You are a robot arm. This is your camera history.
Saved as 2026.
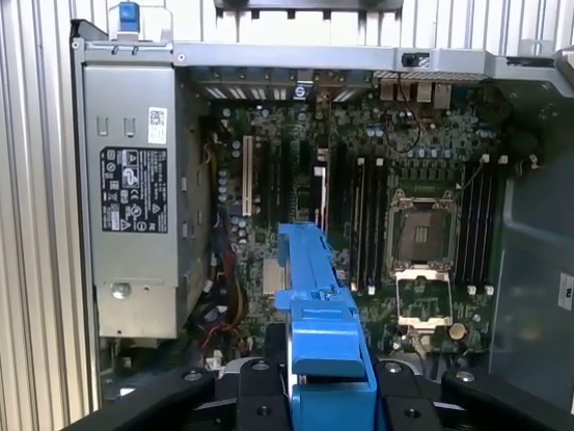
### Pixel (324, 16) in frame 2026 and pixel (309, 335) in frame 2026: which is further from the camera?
pixel (324, 16) in frame 2026

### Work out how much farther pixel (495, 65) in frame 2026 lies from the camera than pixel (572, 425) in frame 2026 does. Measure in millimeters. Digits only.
221

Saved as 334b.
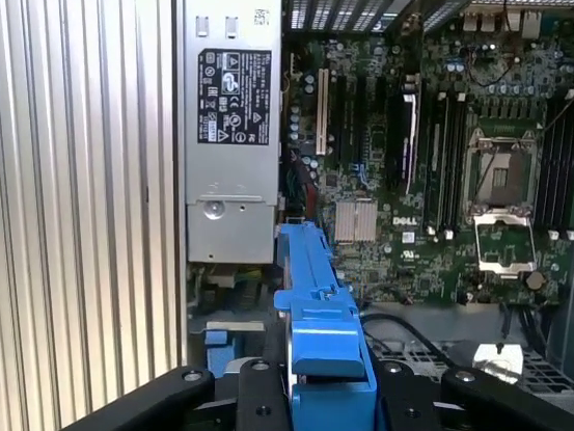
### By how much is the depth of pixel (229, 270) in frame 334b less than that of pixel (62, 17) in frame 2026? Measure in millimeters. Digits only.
64

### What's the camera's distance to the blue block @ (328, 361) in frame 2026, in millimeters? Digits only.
110

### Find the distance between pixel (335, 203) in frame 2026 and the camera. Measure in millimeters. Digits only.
467

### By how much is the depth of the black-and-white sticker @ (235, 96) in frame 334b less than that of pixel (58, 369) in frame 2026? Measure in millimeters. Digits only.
231

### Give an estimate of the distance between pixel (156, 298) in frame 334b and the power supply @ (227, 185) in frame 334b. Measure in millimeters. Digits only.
263

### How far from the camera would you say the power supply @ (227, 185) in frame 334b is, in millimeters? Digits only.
300

